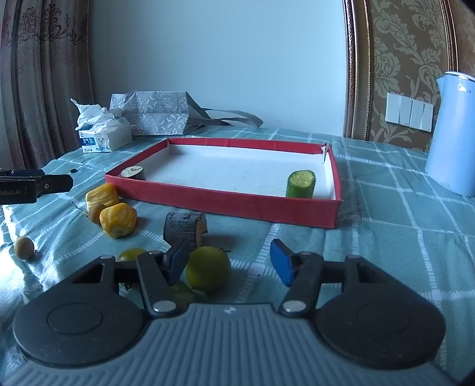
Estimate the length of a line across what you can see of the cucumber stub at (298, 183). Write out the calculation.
True size ≈ 3.1 cm
Edge pixels: (287, 183), (315, 184)
Apparent size = √((315 - 287)² + (184 - 183)²) = 28 px
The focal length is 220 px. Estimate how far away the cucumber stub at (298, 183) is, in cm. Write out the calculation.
Distance from the camera = focal length × true size / apparent size = 220 × 3.1 / 28 = 24.4 cm
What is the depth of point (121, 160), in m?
0.443
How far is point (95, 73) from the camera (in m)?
0.955
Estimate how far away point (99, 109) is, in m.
0.480
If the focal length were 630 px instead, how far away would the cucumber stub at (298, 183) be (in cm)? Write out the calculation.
Distance from the camera = focal length × true size / apparent size = 630 × 3.1 / 28 = 69.8 cm
